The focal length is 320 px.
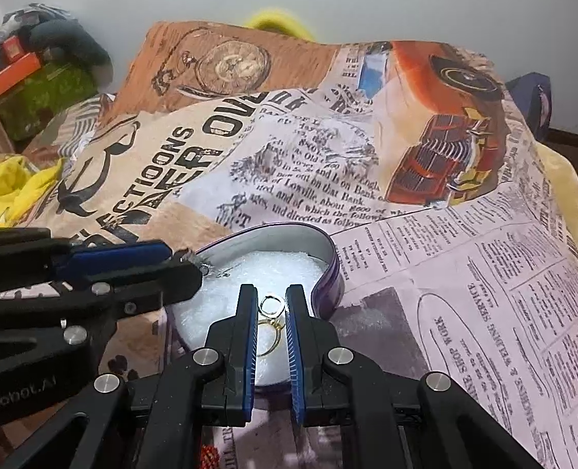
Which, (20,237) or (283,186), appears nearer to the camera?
(20,237)

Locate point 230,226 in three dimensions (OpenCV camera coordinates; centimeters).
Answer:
(-4.2, -0.6, 22.6)

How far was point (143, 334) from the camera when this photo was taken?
177 millimetres

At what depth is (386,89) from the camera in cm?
43.6

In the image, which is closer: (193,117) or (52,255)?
(52,255)

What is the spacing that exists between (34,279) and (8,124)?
177.9cm

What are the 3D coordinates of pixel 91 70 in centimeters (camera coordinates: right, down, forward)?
(-106.5, -89.0, 131.1)

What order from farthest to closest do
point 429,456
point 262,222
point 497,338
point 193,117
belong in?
point 193,117 → point 262,222 → point 497,338 → point 429,456

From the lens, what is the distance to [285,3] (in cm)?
103.4

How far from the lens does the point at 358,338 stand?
162 mm

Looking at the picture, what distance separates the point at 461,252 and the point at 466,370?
8.0 centimetres

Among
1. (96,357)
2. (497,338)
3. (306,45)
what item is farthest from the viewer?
(306,45)

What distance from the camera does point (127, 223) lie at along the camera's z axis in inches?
8.37

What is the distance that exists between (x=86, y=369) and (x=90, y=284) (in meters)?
0.040

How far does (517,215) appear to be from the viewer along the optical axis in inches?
8.29

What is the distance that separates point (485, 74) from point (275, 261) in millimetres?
557

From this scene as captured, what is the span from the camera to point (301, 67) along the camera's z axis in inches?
19.73

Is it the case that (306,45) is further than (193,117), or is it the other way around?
(306,45)

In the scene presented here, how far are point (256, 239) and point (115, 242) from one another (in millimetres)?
107

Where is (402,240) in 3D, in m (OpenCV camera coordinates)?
(0.076, 0.005, 0.204)

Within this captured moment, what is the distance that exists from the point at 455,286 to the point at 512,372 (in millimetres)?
65

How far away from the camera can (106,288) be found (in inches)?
3.76

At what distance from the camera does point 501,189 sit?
9.23 inches
